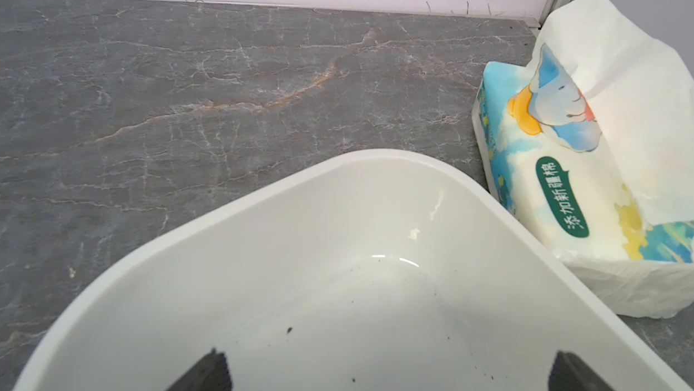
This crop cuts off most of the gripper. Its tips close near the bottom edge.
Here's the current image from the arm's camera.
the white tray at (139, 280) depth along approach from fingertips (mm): 34
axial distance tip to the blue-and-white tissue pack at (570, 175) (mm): 97
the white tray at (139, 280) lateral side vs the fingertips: left
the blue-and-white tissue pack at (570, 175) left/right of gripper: right
